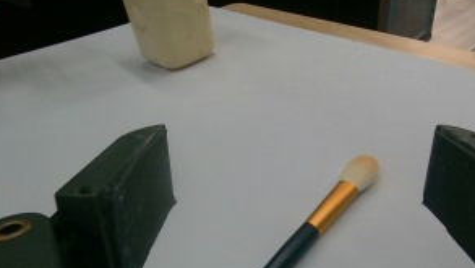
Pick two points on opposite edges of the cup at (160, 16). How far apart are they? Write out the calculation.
Actual size: about 9.5 cm
Endpoints: (132, 24), (208, 5)
Size in the image = sqrt((208 - 132)^2 + (24 - 5)^2) = 78 px
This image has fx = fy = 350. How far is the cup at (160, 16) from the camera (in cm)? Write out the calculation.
Depth = focal length * actual size / size in the image = 350 * 9.5 / 78 = 42.6 cm
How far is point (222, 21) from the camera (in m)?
0.613
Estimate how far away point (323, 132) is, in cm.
30.8
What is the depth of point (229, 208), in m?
0.244
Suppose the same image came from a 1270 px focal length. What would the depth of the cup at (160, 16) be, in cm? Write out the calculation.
Depth = focal length * actual size / size in the image = 1270 * 9.5 / 78 = 154.7 cm
